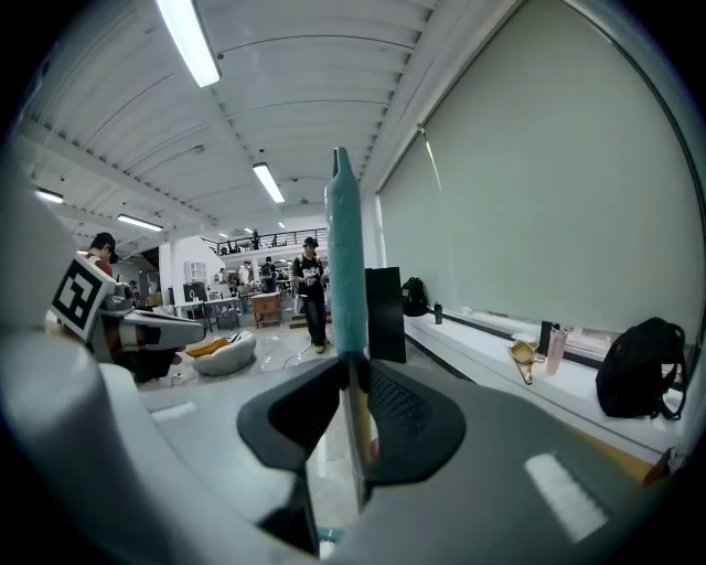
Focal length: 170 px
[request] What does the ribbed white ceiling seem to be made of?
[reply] It seems to be made of painted metal sheeting.
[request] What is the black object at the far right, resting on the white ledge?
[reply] A black backpack
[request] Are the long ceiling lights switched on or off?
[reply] The ceiling lights are switched on.
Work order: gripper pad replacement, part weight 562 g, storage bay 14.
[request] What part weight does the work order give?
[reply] 562 g
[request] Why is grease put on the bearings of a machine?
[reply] Grease reduces friction and wear between the moving parts.
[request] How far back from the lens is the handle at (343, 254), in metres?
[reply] 0.09
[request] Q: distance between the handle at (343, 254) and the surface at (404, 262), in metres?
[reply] 2.44
